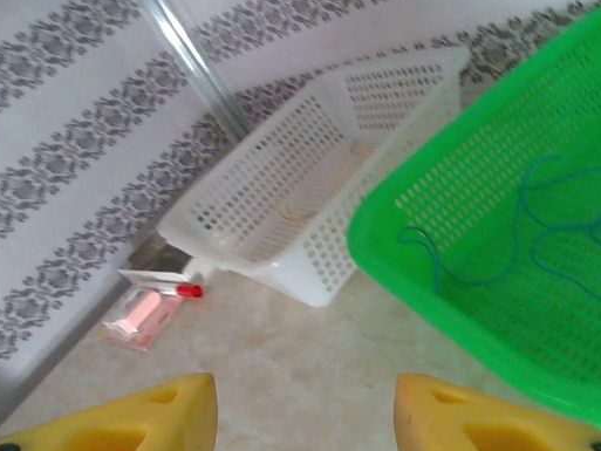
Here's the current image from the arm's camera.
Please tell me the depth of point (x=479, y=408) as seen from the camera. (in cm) Roughly 7.4 centimeters from the viewpoint.
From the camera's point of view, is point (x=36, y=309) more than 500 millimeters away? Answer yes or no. yes
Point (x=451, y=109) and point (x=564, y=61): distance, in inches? Best guess: 4.4 inches.
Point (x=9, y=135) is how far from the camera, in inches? Looks like 26.0 inches.
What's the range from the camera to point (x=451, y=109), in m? Close to 0.492 meters.
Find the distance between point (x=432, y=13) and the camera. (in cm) Close to 53.9 centimeters.
